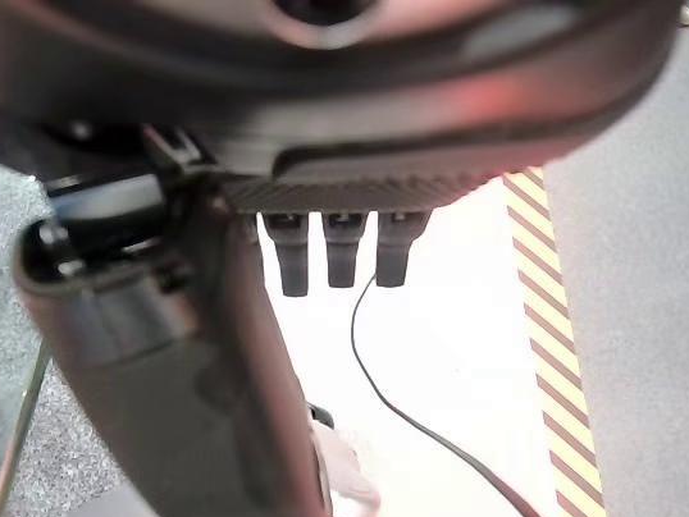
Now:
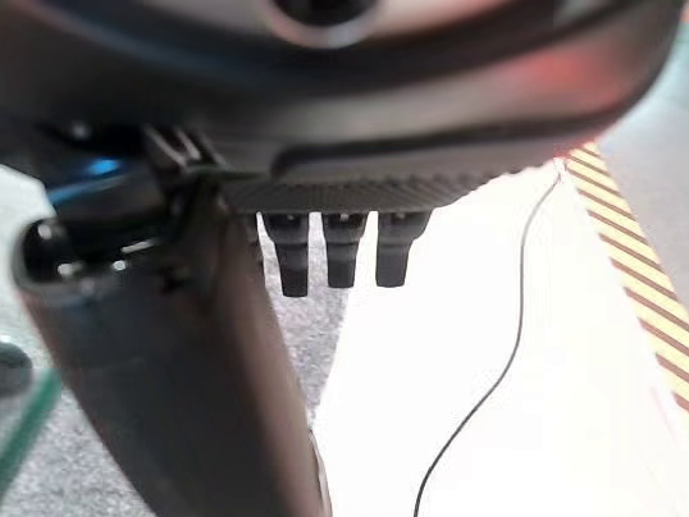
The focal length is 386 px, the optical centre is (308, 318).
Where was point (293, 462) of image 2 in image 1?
on the gripper
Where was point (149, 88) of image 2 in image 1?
on the gripper
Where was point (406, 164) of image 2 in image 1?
on the gripper
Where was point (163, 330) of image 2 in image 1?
on the gripper
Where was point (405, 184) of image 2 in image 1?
on the gripper
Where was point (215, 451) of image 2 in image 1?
on the gripper
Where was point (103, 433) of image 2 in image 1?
on the gripper
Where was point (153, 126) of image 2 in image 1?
on the gripper
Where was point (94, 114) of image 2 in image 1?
on the gripper
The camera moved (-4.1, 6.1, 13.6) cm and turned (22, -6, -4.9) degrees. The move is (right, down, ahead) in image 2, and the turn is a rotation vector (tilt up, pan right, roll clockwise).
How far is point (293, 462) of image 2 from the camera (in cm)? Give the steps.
Match in image 1: it moves with the camera, so can't triangulate
Estimated depth ≈ 8.1 cm
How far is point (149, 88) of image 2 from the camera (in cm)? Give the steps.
Match in image 1: it moves with the camera, so can't triangulate
Estimated depth ≈ 4.5 cm
